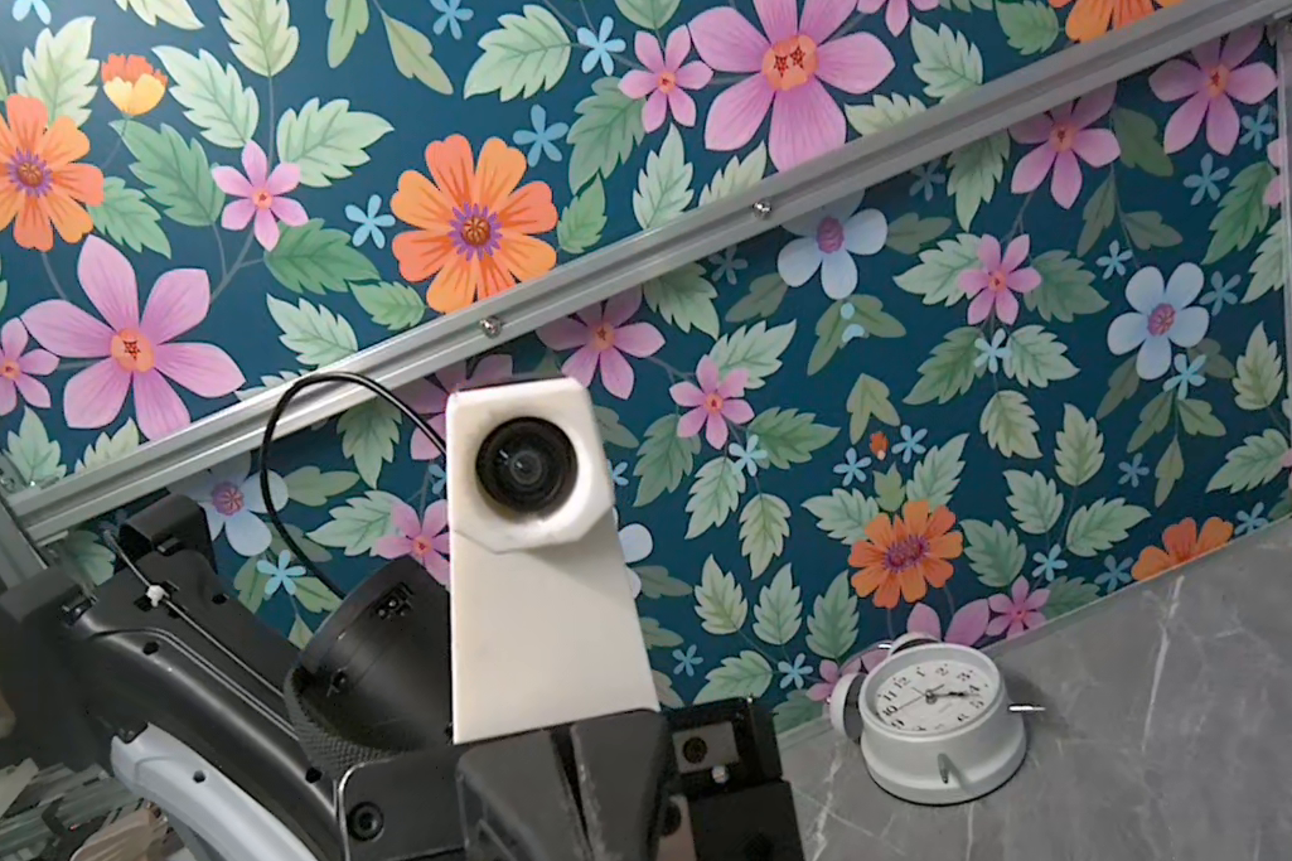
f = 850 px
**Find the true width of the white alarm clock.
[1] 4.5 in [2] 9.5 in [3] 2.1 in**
1

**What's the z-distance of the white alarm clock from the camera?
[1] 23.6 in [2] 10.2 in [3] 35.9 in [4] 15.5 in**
1

